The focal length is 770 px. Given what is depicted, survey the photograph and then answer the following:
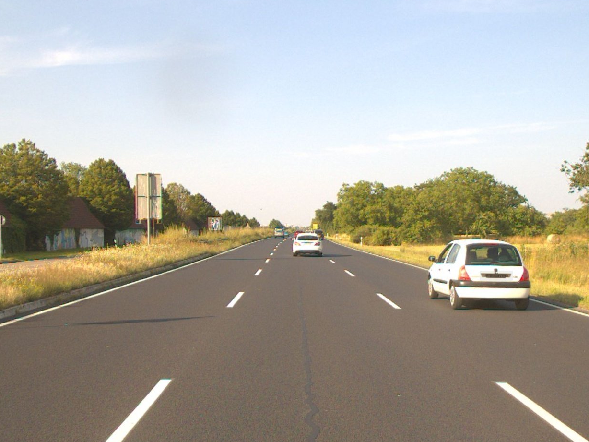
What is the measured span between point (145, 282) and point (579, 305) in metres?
13.0

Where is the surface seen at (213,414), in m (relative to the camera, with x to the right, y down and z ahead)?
(-0.70, 1.59, 6.68)

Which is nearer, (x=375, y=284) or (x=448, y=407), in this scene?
(x=448, y=407)

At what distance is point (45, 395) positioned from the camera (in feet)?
24.3

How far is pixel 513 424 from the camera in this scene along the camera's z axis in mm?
6271

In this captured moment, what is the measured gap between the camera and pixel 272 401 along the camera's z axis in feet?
23.3

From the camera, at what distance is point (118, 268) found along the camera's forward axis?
24219mm

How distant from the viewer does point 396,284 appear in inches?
937

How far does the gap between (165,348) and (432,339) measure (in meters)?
3.89

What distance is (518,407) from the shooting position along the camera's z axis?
22.5 ft

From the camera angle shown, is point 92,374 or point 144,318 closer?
point 92,374

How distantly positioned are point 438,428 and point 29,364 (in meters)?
5.24

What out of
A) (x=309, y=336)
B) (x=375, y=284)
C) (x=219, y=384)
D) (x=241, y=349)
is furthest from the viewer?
(x=375, y=284)

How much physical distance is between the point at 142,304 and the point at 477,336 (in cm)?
791

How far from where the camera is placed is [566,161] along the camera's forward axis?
41.0 metres

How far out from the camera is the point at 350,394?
7.42 meters

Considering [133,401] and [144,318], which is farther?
[144,318]

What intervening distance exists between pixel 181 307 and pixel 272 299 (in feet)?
8.87

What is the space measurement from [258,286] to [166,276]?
5656 millimetres

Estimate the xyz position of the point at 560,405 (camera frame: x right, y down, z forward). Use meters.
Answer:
(2.44, 1.61, 6.99)

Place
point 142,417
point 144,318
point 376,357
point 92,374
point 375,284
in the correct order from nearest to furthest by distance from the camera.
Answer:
point 142,417
point 92,374
point 376,357
point 144,318
point 375,284

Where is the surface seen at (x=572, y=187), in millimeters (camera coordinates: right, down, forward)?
(14958, -1692, 41134)

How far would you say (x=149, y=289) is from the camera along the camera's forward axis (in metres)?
20.8
